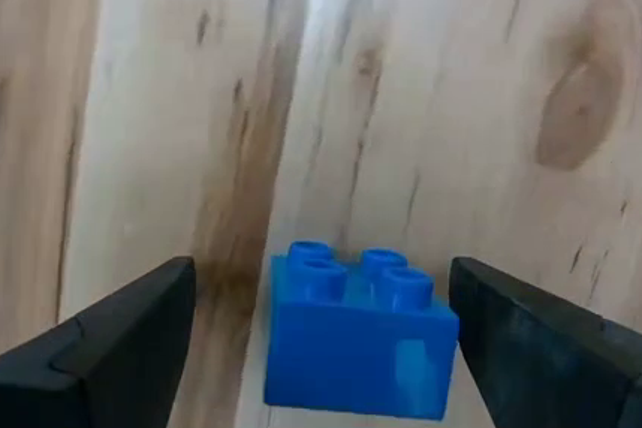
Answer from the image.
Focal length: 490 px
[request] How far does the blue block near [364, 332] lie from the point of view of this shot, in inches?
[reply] 3.0in
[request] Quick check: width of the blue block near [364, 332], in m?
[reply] 0.029m
